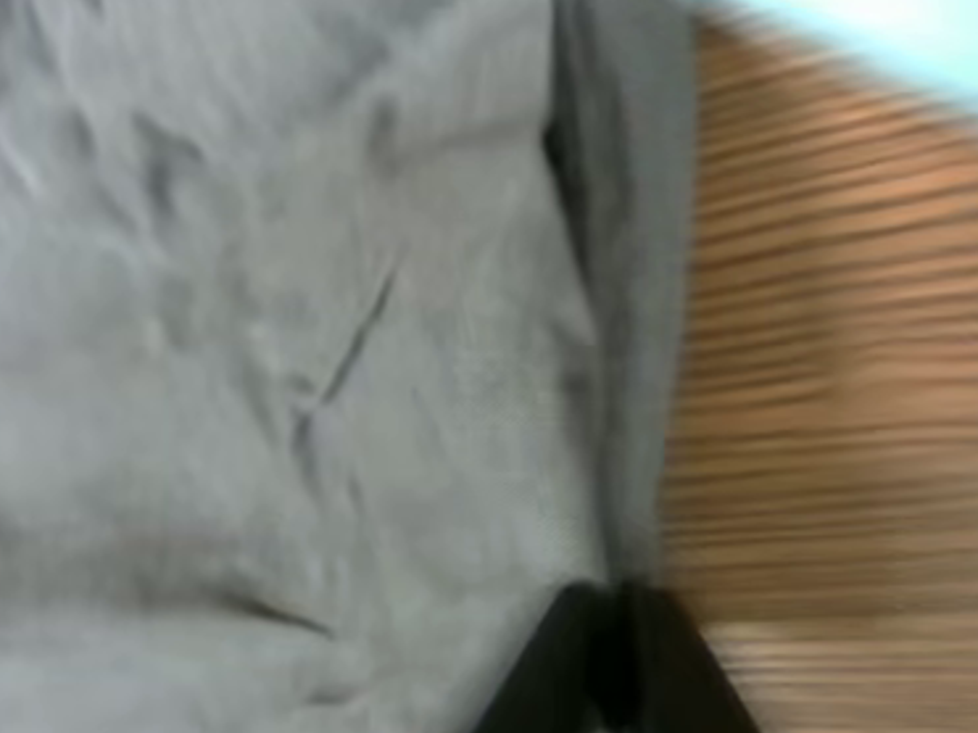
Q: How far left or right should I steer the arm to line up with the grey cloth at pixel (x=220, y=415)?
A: Relative to the jaws, the side-to-side position of the grey cloth at pixel (x=220, y=415) is 6.7 cm to the left.
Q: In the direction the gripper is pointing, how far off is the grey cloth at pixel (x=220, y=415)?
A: Measured along the approach axis, the fingertips are short of the grey cloth at pixel (x=220, y=415) by 5.3 cm.
